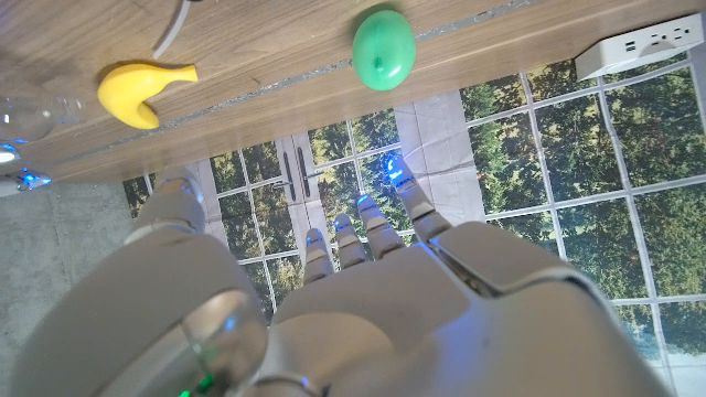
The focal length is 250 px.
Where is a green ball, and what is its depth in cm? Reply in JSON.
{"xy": [383, 40], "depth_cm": 24.9}
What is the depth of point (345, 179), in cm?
63.3
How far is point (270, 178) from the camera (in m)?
0.693
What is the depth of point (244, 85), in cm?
36.2
